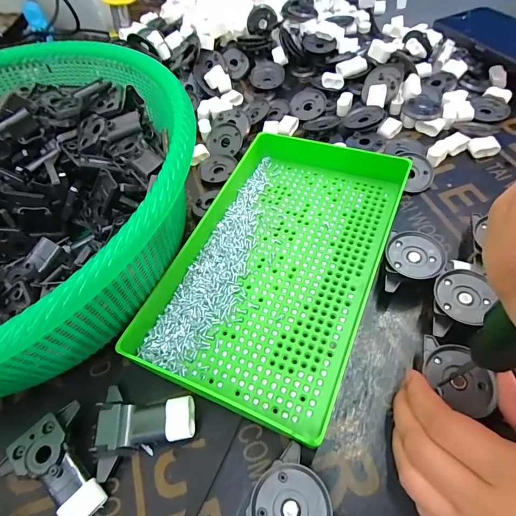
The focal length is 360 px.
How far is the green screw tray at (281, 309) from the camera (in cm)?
29.2
